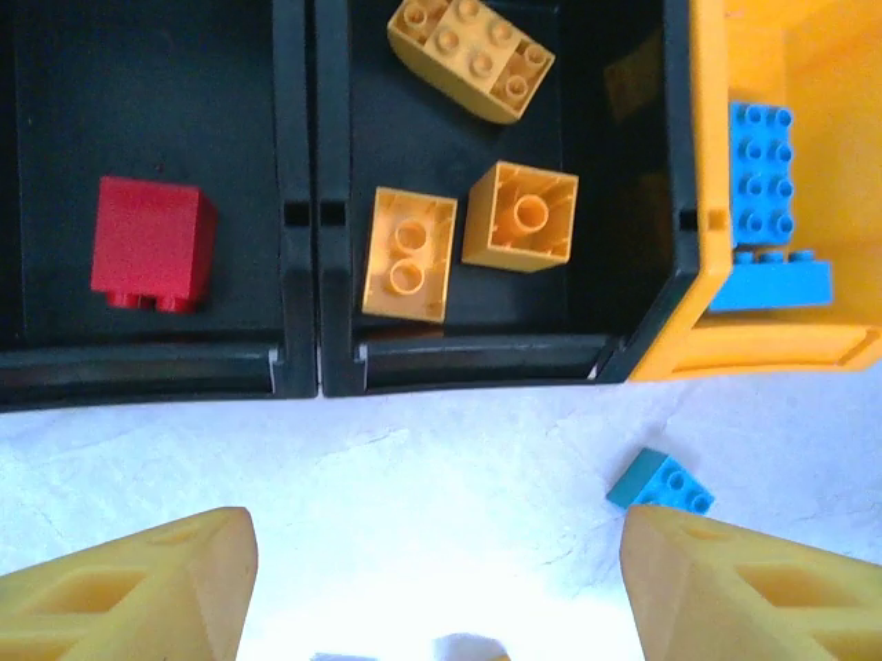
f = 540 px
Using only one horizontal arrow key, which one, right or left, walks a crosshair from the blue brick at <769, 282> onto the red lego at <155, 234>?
left

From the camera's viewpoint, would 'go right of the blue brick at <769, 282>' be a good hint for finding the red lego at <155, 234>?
no

